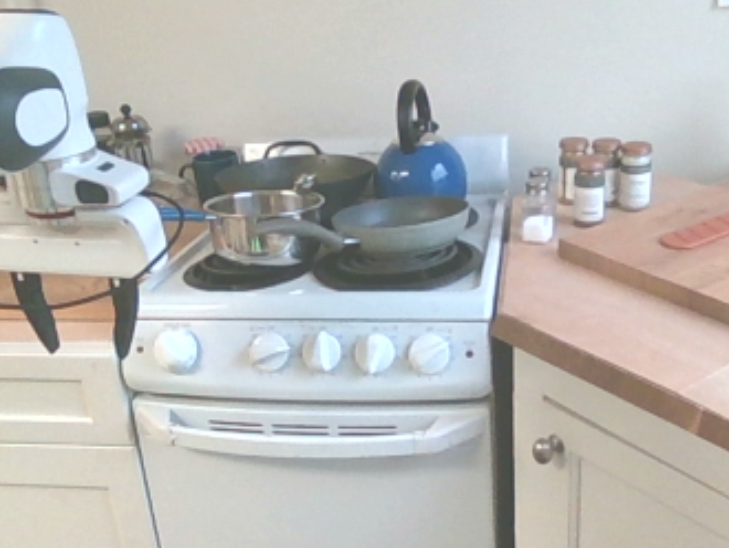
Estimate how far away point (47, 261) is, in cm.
86.5
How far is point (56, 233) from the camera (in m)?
0.852
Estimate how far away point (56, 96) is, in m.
0.745
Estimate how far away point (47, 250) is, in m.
0.860
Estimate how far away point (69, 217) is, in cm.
83.3
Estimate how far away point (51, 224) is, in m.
0.849
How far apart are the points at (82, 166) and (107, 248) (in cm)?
8.2
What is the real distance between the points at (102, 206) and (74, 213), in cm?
4.5
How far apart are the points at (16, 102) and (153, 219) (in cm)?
18.4
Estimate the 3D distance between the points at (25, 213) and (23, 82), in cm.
17.9
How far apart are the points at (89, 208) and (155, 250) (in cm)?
7.3
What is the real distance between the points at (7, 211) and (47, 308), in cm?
11.6
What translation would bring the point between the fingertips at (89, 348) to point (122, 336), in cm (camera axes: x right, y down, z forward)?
4.5, -1.4, -3.1
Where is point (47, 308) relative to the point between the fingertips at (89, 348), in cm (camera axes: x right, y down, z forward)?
-4.1, -4.3, -1.0
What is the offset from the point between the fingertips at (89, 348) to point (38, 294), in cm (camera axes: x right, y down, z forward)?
-4.4, -5.7, -2.6
